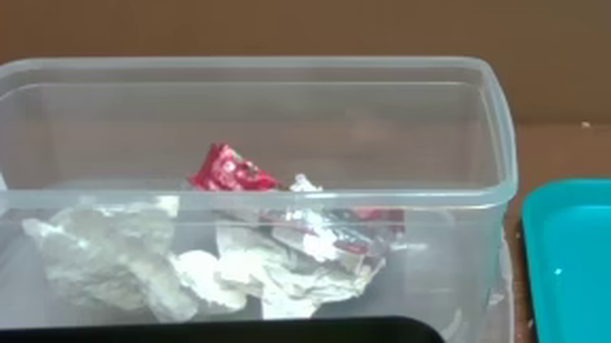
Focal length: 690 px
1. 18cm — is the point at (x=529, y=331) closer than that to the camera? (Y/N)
N
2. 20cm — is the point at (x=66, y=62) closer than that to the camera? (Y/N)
N
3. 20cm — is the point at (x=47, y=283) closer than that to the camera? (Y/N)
N
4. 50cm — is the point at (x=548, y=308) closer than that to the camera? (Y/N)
Y
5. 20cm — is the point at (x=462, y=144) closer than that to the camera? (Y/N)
N
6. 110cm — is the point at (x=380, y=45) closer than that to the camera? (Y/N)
Y
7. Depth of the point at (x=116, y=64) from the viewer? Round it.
48cm
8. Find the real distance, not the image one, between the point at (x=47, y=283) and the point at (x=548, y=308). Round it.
25cm
